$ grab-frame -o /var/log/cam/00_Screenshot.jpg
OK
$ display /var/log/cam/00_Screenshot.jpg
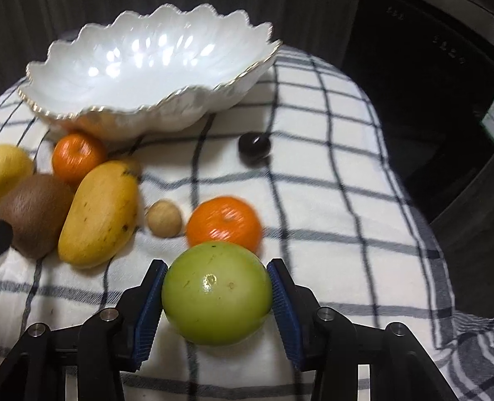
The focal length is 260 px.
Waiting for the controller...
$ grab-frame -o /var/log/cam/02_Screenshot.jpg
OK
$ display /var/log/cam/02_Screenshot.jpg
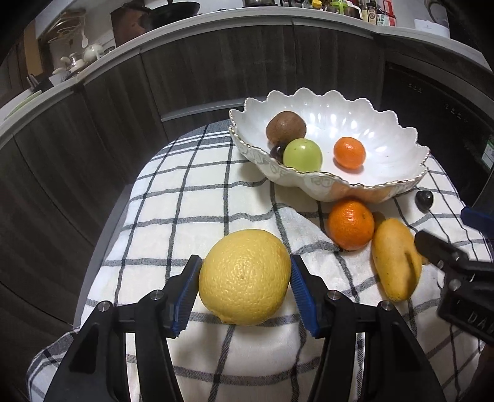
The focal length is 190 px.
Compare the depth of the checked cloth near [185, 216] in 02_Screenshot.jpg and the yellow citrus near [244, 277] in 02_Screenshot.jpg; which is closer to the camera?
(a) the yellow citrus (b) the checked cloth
a
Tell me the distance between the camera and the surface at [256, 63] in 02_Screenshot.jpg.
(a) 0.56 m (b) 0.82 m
a
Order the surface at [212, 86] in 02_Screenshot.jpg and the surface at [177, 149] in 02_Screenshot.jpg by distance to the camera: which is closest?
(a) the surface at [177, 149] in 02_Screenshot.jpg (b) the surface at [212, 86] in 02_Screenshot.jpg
a
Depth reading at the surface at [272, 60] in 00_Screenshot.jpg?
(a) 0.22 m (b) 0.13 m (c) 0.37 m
a
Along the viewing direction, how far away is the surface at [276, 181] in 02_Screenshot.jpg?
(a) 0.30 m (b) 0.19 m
b
